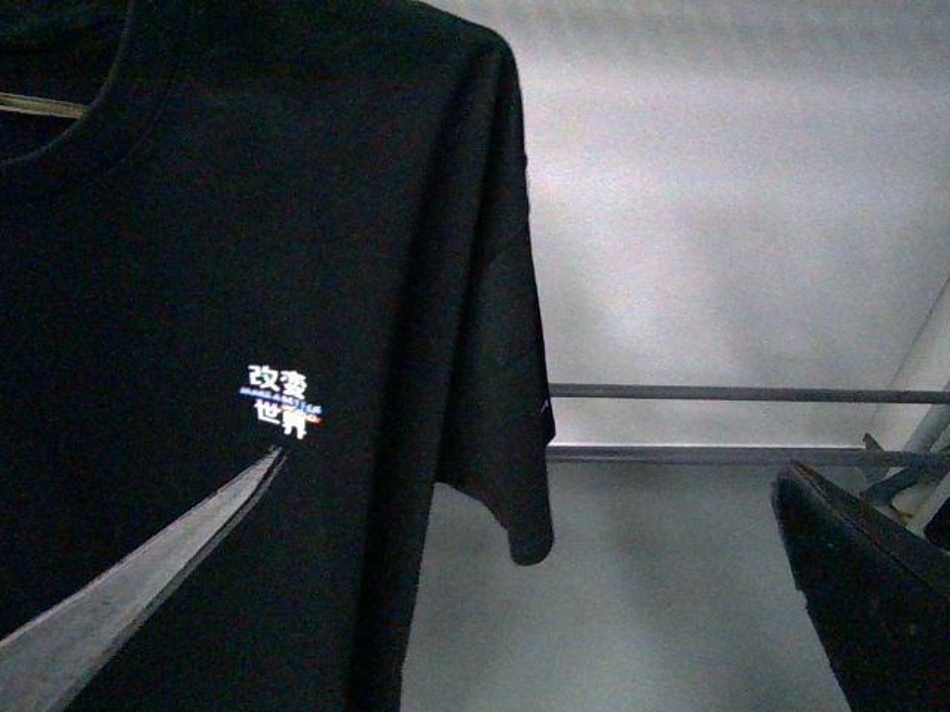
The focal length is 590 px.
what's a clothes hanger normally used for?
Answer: hanging up clothes
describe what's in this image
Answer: A black short-sleeved T-shirt with a small print of Chinese characters on the chest hangs in front of a pale backdrop with horizontal metal bars, with gripper fingers at the lower edges.
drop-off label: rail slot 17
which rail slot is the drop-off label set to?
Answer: The drop-off is set to rail slot 17.
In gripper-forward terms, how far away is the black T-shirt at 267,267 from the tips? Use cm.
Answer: 19.2
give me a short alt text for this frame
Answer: A black T-shirt with a small chest print hanging in front of a robot gripper.
